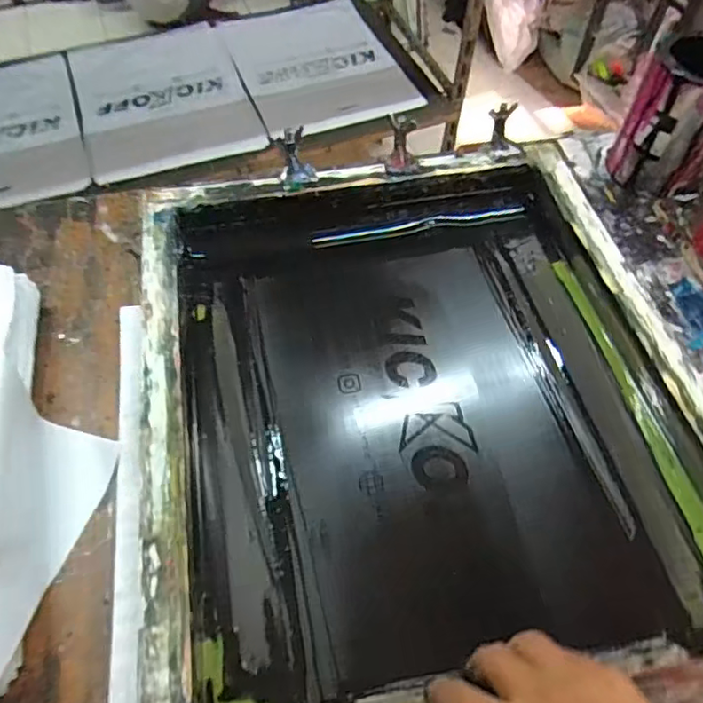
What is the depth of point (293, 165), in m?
0.620
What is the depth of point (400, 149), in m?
0.642
